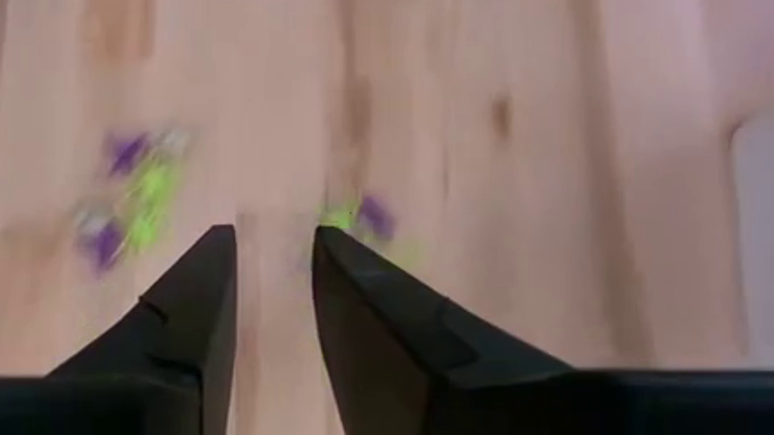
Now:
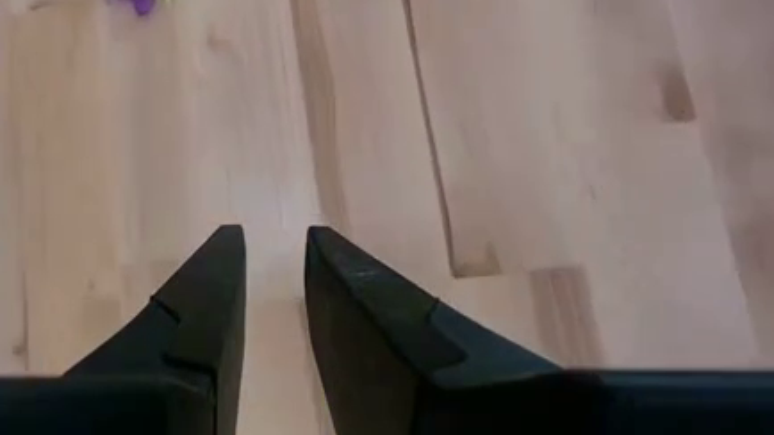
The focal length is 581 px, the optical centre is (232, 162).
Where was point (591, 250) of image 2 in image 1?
out of view
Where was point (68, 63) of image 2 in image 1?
[31, 296]
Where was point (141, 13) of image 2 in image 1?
[103, 266]
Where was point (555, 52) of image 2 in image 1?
hidden
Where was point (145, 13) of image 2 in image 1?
[106, 267]
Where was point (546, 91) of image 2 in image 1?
hidden
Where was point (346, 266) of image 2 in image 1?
on the gripper
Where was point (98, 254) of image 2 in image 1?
out of view
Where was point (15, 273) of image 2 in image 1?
out of view
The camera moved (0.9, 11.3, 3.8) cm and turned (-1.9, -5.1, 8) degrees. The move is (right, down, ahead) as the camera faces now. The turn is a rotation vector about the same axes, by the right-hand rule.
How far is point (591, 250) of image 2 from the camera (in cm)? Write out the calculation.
In image 1: out of view, so can't triangulate
Depth ≈ 19.6 cm
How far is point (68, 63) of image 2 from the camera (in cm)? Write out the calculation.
In image 1: (31, 296)
Lens distortion: small
Without the rotation = (31, 296) rotated by (1.9, 5.1, -8) degrees = (107, 295)
Disparity in y = 295 − 63 = 232 px
Pixels from centre = 295 − 162 = 133 px
Depth = (focal length × move down − pixels from centre × move ahead) ÷ disparity = (581 × 11.3 − 133 × 3.8) ÷ 232 = (6565.3 − 505.4) ÷ 232 = 6059.9 ÷ 232 = 26.1 cm
